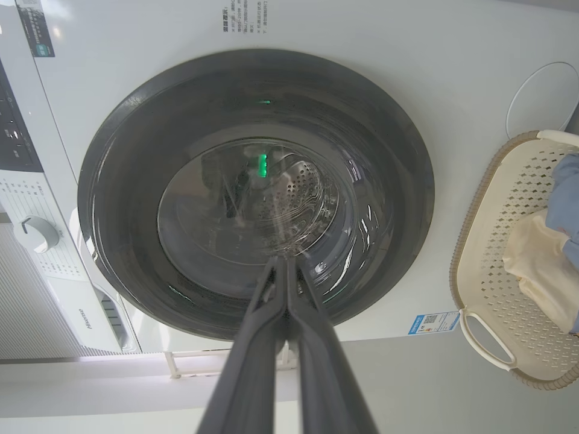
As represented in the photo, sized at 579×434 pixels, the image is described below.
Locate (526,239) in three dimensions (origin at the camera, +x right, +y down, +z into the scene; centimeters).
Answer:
(33.2, 3.2, 42.0)

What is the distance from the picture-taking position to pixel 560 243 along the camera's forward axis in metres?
0.39

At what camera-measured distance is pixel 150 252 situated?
43.0cm

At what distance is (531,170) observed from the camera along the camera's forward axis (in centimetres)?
43.2

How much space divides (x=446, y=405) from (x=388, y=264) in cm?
53.5

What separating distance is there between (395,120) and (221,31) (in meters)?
0.21

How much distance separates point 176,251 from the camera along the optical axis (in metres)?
0.46

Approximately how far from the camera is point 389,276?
490 millimetres

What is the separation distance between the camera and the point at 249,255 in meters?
0.52

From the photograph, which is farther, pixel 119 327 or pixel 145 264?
pixel 119 327

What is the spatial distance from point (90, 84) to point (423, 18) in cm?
37.9

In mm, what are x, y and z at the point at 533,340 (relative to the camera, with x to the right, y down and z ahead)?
(355, 180, 420)

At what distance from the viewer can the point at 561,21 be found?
0.36 metres

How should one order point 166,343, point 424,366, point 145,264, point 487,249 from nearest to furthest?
point 145,264
point 487,249
point 166,343
point 424,366

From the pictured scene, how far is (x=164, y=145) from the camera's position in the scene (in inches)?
13.48

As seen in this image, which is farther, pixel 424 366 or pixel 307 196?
pixel 424 366

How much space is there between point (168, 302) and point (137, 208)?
0.583ft

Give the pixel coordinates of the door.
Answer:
(134, 151)
